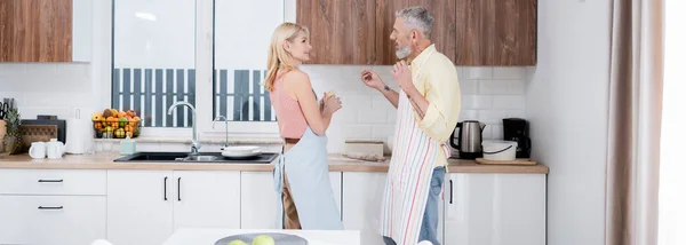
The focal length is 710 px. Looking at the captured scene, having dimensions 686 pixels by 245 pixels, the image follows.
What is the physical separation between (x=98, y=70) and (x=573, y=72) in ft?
10.2

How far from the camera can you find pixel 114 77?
4.93 meters

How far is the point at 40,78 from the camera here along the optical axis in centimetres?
480

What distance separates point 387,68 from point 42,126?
231cm

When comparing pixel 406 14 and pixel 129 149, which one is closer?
pixel 406 14

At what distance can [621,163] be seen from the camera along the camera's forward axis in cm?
277

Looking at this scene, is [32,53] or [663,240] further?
[32,53]

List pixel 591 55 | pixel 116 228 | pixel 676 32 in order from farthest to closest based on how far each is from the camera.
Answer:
pixel 116 228
pixel 591 55
pixel 676 32

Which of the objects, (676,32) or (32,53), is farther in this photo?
(32,53)

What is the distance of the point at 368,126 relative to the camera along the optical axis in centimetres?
470

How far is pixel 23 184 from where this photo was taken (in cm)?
417

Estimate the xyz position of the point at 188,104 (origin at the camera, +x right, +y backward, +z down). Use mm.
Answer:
(-998, -4566, -114)

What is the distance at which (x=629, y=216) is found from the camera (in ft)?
8.93

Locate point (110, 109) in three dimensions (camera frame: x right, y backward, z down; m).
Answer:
(-1.59, -4.85, -0.09)

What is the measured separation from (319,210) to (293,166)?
0.26m

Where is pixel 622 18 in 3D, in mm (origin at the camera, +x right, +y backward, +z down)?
(1071, -2717, -397)

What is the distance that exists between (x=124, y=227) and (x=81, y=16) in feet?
4.73

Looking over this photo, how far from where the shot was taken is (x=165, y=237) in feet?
13.7

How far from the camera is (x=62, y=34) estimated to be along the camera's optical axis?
14.6 feet

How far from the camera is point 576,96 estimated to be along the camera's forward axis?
11.9 feet

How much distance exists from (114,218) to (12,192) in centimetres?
63

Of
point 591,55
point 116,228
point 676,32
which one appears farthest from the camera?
point 116,228

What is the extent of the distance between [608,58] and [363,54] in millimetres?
1752
